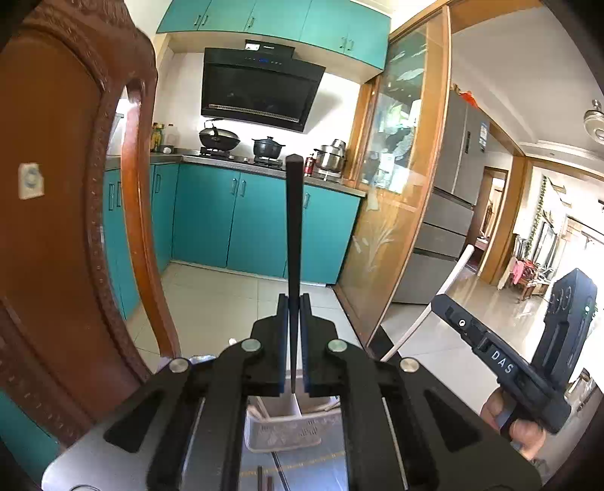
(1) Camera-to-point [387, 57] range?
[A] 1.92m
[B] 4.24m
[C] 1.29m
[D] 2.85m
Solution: [C] 1.29m
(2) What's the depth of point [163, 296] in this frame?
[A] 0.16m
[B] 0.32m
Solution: [B] 0.32m
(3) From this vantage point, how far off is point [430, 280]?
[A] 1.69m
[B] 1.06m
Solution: [A] 1.69m
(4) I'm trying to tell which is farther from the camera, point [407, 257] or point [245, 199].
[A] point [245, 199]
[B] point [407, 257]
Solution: [A] point [245, 199]
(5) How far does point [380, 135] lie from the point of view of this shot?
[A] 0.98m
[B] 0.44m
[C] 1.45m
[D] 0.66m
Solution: [C] 1.45m
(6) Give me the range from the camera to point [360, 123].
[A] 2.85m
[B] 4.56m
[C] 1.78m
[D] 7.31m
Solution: [C] 1.78m
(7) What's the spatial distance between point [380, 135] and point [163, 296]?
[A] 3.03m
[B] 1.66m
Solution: [B] 1.66m
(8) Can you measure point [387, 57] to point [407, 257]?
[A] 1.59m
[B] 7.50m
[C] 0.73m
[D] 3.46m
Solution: [A] 1.59m
